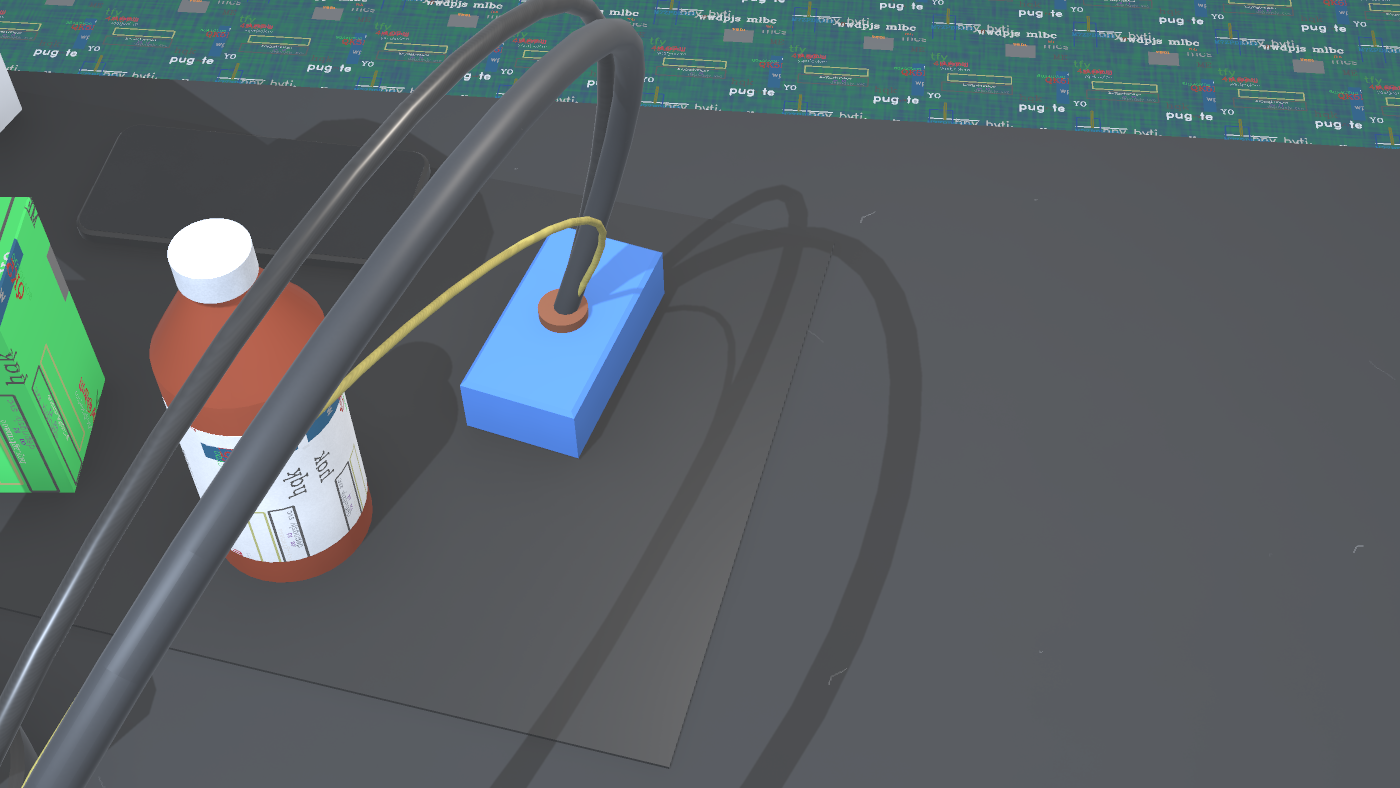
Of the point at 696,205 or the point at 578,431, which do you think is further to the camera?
the point at 696,205

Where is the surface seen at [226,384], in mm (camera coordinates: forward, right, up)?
(701, -173, 3)

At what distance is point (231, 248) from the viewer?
0.686m

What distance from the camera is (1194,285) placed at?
35.09 inches

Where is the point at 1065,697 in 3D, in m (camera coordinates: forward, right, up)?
(0.756, 0.144, -0.120)

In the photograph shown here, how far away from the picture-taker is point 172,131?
3.132 ft

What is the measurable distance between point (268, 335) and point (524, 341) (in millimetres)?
155

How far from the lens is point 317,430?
0.737 meters

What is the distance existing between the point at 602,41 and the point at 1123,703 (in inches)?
14.03

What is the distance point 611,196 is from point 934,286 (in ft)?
0.609

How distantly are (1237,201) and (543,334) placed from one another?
13.64 inches

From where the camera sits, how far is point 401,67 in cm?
235.6

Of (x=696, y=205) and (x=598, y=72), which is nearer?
(x=598, y=72)

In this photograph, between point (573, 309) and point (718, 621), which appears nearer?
point (718, 621)

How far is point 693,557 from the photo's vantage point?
0.798 meters

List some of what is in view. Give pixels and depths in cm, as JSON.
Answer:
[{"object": "bottle", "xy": [326, 461], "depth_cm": 75.2}]

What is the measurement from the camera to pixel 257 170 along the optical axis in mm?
936

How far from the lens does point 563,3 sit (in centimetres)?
64.6
